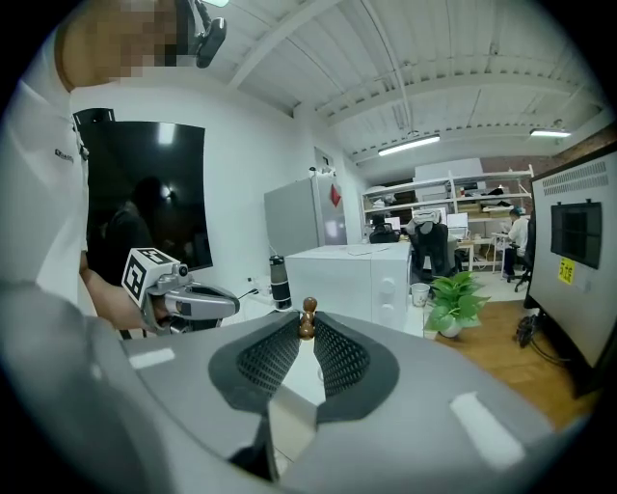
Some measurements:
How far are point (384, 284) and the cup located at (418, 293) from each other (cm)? About 26.5 centimetres.
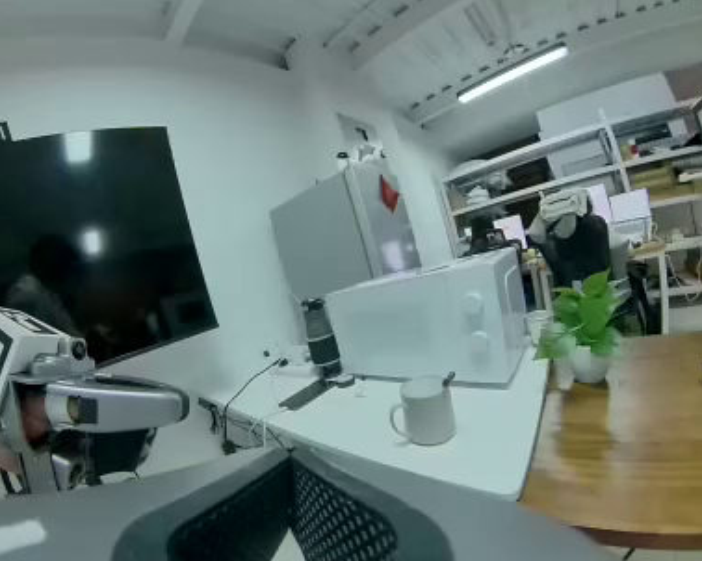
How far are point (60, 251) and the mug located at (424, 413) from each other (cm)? About 92.1 centimetres.
